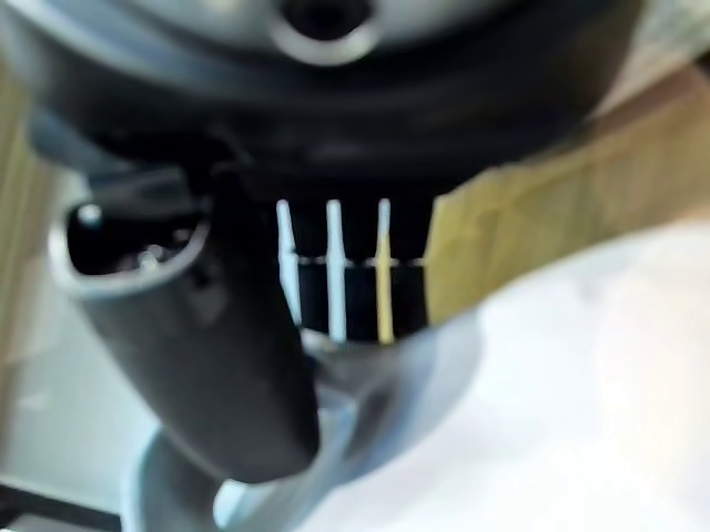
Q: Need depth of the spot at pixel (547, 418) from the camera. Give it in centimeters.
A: 8.5 cm
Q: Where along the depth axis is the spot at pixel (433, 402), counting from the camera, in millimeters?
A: 93 mm
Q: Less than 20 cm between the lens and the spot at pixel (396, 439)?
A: yes
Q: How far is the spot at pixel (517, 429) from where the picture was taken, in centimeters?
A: 8.5 cm
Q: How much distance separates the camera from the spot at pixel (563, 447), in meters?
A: 0.081 m
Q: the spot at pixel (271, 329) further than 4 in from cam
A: no
